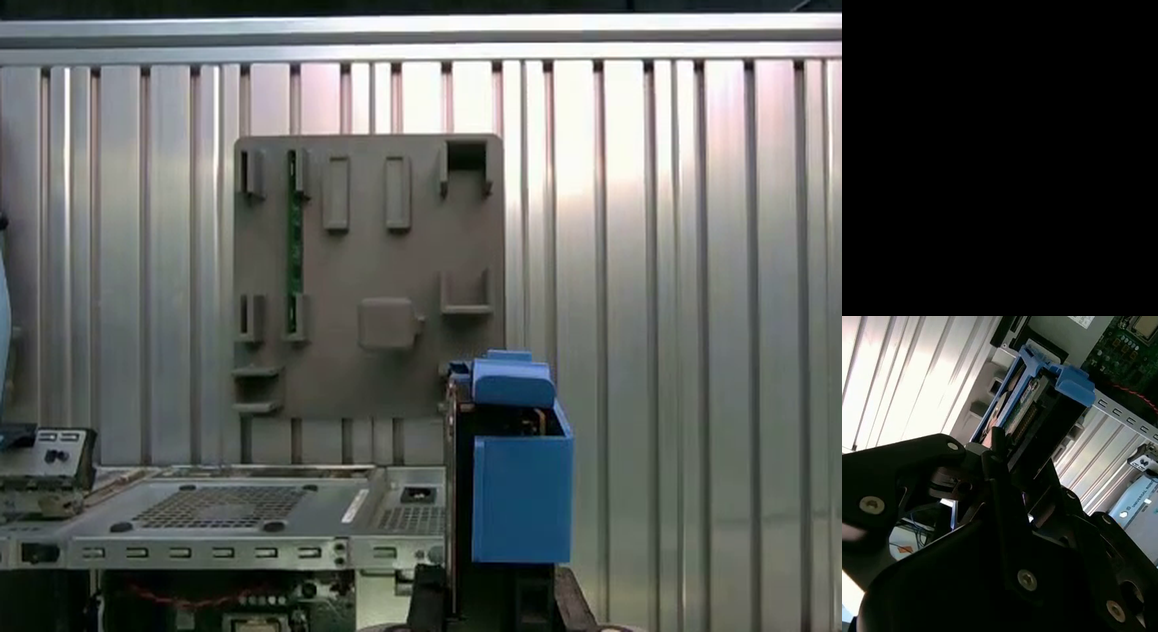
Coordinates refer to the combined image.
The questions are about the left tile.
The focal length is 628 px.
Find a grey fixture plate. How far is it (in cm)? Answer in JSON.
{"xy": [371, 274], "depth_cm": 47.8}
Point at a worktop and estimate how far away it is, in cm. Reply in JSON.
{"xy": [725, 259], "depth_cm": 48.8}
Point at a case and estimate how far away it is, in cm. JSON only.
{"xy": [234, 520], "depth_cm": 34.0}
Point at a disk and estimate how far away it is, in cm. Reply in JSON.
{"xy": [520, 488], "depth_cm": 12.2}
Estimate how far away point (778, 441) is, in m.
0.485
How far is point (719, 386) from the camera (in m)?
0.486
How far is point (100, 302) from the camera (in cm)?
48.6
